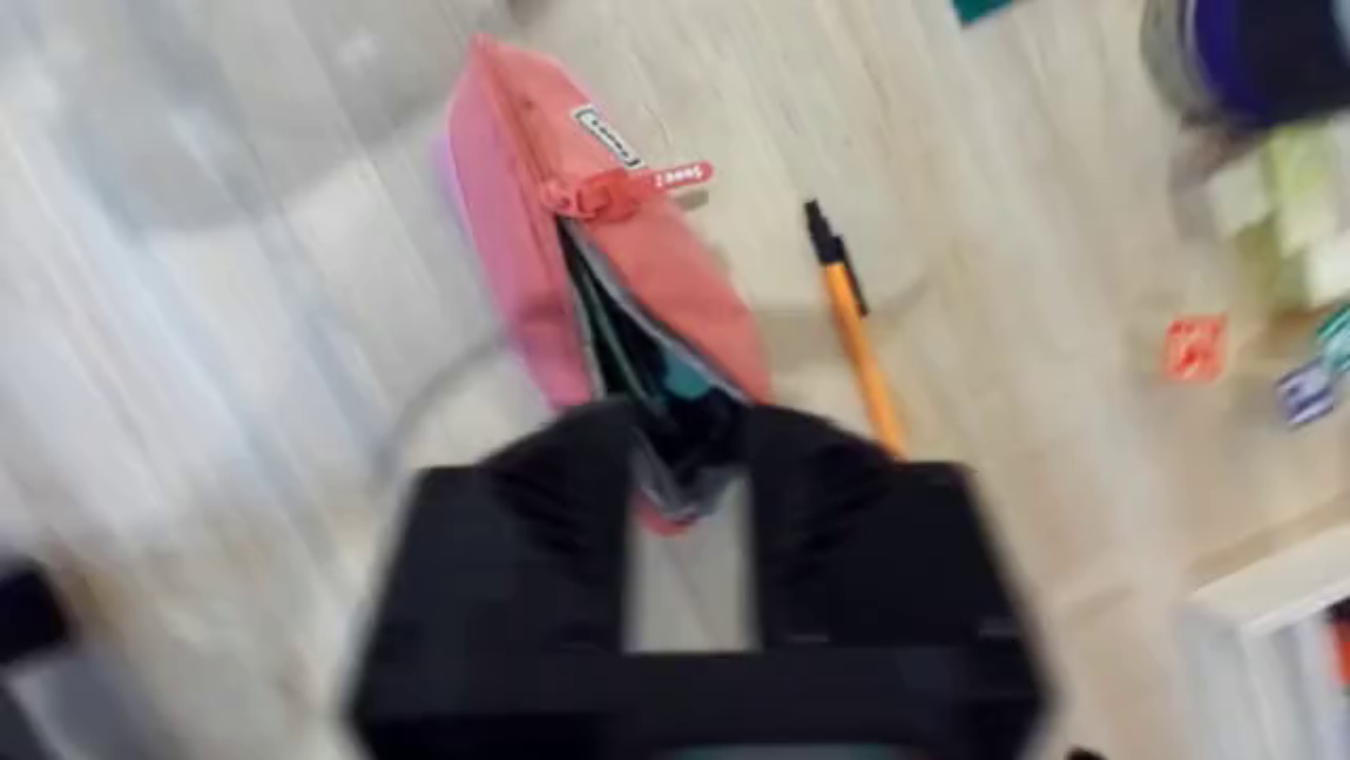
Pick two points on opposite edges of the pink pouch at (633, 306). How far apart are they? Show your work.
True size ≈ 20.8 cm
Edge pixels: (525, 51), (711, 491)
Apparent size = √((711 - 525)² + (491 - 51)²) = 478 px
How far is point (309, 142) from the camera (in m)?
0.364
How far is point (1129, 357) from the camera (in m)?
0.417
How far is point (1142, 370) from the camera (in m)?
0.418
